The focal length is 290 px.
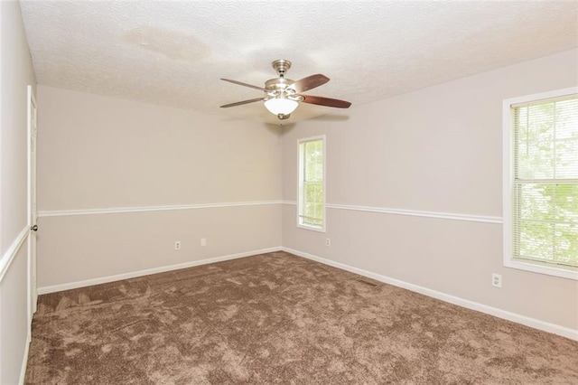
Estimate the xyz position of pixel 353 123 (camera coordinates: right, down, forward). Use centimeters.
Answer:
(95, -102, 431)

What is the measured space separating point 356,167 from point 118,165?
329 centimetres

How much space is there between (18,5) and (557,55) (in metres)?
4.05

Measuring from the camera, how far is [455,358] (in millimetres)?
2207

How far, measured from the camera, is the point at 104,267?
151 inches

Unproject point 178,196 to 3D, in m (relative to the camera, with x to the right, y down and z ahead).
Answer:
(-1.69, 0.06, 4.47)

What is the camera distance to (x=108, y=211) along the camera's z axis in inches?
152

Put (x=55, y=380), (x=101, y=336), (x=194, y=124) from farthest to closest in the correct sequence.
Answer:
(x=194, y=124) → (x=101, y=336) → (x=55, y=380)

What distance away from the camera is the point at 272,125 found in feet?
18.2

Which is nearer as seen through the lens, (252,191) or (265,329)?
(265,329)

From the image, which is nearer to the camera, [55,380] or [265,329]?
[55,380]

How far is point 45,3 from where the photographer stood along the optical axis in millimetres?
1843

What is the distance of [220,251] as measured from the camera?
4.92 m

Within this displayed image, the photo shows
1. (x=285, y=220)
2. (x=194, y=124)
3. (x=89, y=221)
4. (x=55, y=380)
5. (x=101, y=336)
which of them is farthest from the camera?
(x=285, y=220)

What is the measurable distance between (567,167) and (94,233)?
512 centimetres

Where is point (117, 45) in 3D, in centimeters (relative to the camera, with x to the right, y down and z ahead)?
(-140, -120, 241)

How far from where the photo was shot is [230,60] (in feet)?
8.68

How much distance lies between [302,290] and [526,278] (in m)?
2.25

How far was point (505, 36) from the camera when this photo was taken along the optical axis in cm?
225

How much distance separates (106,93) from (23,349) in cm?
290

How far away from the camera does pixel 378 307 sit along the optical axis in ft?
10.2

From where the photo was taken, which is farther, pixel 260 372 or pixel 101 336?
pixel 101 336

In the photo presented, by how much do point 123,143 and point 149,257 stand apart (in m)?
1.62
